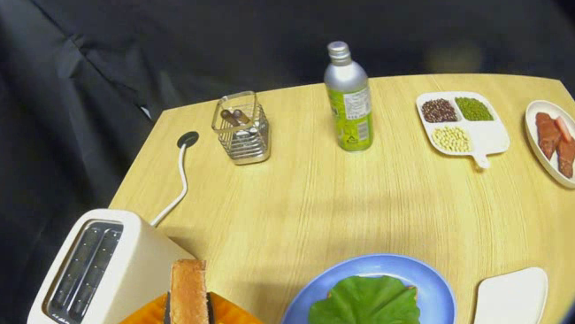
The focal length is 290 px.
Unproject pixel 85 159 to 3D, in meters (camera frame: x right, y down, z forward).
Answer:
(-0.691, -0.018, 0.830)

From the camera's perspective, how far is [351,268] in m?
0.322

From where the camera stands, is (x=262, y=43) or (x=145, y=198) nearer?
(x=145, y=198)

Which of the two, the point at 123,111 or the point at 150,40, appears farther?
the point at 123,111

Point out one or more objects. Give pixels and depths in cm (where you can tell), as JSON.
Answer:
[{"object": "blue plate", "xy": [434, 302]}, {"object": "leafy greens", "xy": [364, 320], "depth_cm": 26.9}, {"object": "table", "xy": [324, 212], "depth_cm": 42.1}, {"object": "white tray", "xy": [508, 314]}, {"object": "toaster", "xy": [98, 279], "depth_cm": 21.9}]

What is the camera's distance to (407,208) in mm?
390

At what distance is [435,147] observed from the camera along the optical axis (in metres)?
0.429

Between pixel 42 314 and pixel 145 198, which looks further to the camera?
pixel 145 198

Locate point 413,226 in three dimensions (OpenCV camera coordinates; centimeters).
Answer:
(18.1, 9.3, 36.8)

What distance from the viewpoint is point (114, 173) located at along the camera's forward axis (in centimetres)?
90.3

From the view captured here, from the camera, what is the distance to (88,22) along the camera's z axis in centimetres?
67.1

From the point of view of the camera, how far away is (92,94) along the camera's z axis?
80.2 cm

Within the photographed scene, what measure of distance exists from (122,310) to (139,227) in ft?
0.340

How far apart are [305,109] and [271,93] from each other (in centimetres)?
12.6

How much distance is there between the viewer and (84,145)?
0.816m

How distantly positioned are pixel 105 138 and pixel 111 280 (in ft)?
2.763

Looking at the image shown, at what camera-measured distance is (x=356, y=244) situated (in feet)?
1.221

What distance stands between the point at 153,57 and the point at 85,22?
0.281m
